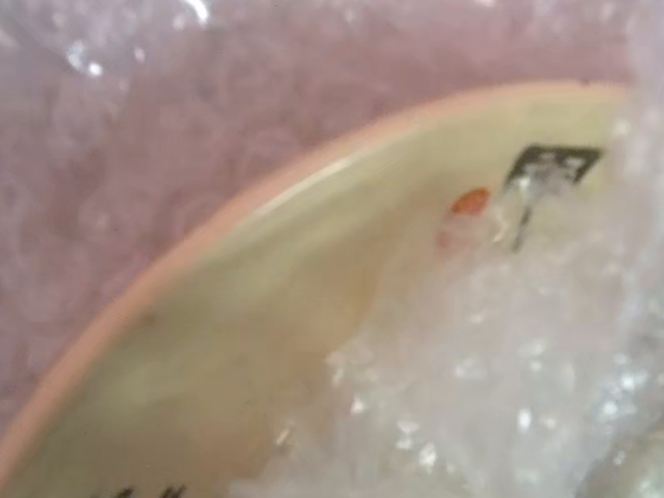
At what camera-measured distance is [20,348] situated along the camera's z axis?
70 millimetres

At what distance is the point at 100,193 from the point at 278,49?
2.6 centimetres

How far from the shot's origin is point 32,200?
6.7cm

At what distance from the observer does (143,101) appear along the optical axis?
2.66 inches

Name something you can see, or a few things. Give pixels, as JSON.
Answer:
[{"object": "plate", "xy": [131, 434]}]

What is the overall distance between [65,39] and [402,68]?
39 mm

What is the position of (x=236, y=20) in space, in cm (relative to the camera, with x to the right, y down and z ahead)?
(-1.1, -2.4, 6.8)

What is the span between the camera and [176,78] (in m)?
0.068

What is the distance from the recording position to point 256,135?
7.2 centimetres

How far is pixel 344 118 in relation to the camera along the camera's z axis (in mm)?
75

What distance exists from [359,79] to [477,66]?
1.7 cm

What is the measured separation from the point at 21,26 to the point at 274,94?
0.086 feet

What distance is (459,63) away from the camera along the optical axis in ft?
0.257

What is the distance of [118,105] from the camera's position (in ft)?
0.219

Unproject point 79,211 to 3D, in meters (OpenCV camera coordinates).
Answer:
(-0.028, -0.004, 0.068)
